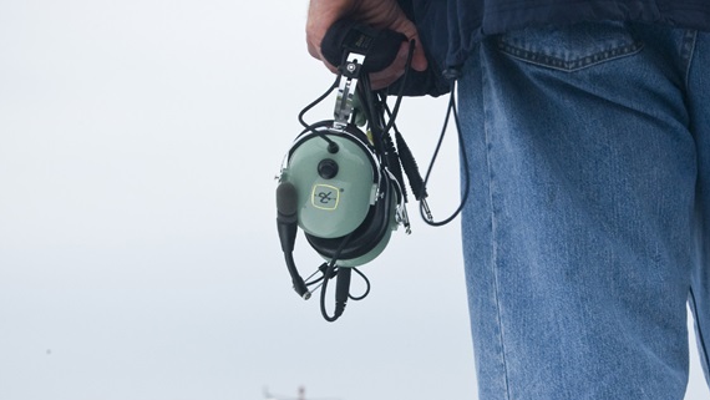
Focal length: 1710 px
* **the headset microphone tip-to-tip length:** 10 centimeters
* **spatial distance the aviation headset near (x=350, y=168) to the headset ear cup near (x=364, y=231):** 5 centimeters
